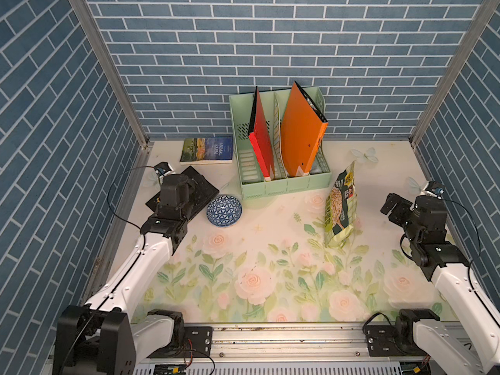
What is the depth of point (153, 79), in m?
1.039
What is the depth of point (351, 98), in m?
1.104
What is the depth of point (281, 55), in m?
0.971
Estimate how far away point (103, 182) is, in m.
0.980
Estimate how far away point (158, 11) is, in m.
0.859
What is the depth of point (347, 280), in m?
0.861
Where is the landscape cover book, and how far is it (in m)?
(195, 150), 1.180 m
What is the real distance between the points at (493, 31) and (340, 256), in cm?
81.6
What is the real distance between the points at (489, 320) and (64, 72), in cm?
110.3
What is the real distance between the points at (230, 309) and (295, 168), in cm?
49.7
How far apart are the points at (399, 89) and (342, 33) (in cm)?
33.8
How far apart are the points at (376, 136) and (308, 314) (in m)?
0.811
